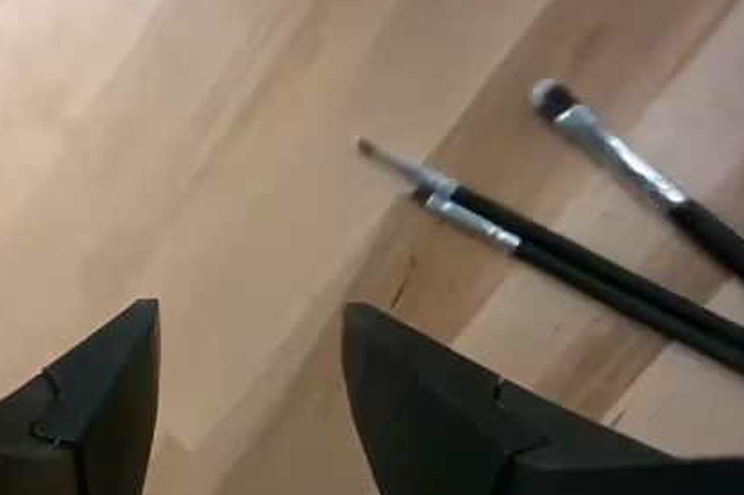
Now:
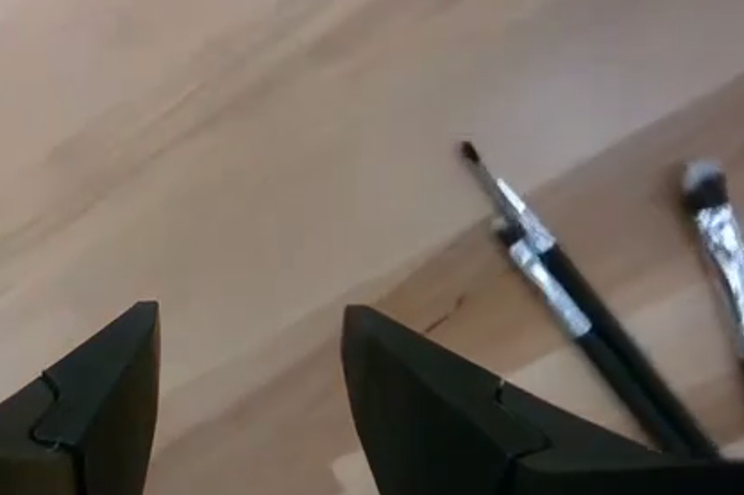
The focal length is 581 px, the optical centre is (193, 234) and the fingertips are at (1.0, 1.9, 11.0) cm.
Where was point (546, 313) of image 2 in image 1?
[485, 245]
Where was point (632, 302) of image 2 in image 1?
[552, 210]
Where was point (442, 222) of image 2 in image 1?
[368, 207]
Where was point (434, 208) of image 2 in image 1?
[359, 198]
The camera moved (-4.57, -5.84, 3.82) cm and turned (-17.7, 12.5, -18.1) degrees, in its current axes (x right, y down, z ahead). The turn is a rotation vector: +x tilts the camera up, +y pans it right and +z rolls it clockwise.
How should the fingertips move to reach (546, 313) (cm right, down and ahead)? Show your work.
Match in image 1: (485, 245)
Lens distortion: small
Without the rotation = (485, 245) rotated by (17.7, -12.5, 18.1) degrees = (356, 137)
Parallax in x = 356 − 546 = -190 px
Pixels from centre = 356 − 193 = 163 px
Depth = (focal length × move right − pixels from centre × move ahead) / parallax = (581 × (-4.57) − 163 × 3.82) / (-190) = (-2655.17 − 622.66) / (-190) = -3277.83 / (-190) = 17.3 cm
Right of the camera = (x − centre x) × depth / focal length = (546 − 193) × 17.3 / 581 = 10.5 cm
Down from the camera = (y − centre y) × depth / focal length = (313 − 234) × 17.3 / 581 = 2.4 cm
From the fingertips = (right, down, depth) − fingertips = (10.5, 2.4, 17.3) − (1.0, 1.9, 11.0) = (9.5, 0.5, 6.3) cm
Would closing now pinch that exact spot? no
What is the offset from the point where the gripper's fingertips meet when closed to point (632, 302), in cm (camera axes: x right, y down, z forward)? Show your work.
Match in image 1: (552, 210)
Lens distortion: small
Without the rotation = (552, 210) rotated by (17.7, -12.5, 18.1) degrees = (422, 126)
Parallax in x = 422 − 632 = -210 px
Pixels from centre = 422 − 193 = 229 px
Depth = (focal length × move right − pixels from centre × move ahead) / parallax = (581 × (-4.57) − 229 × 3.82) / (-210) = (-2655.17 − 874.78) / (-210) = -3529.95 / (-210) = 16.8 cm
Right of the camera ≈ 12.9 cm
Down from the camera ≈ 2.0 cm
From the fingertips = (right, down, depth) − fingertips = (12.9, 2.0, 16.8) − (1.0, 1.9, 11.0) = (11.9, 0.1, 5.8) cm
Would closing now pinch that exact spot? no
